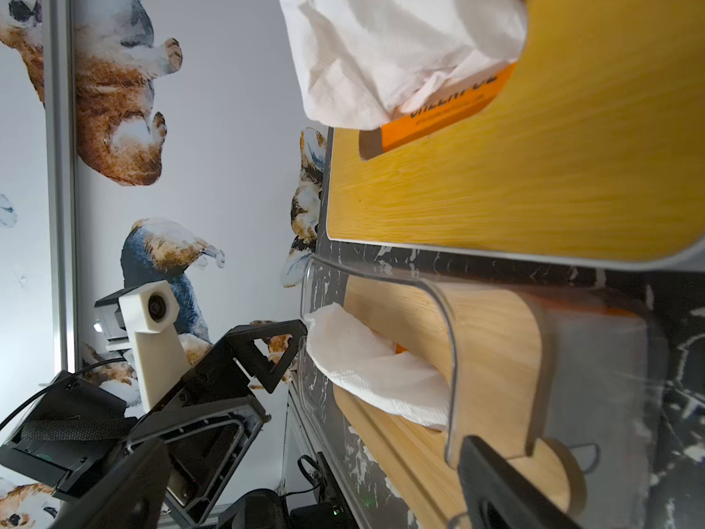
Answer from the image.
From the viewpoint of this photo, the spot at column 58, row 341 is 45 cm away.
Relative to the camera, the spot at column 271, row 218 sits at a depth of 60 cm.
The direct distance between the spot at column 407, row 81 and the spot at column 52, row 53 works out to 55 cm.
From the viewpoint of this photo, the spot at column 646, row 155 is 8 cm away.
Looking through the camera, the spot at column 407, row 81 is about 16 cm away.
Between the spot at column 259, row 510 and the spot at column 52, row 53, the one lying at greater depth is the spot at column 52, row 53.
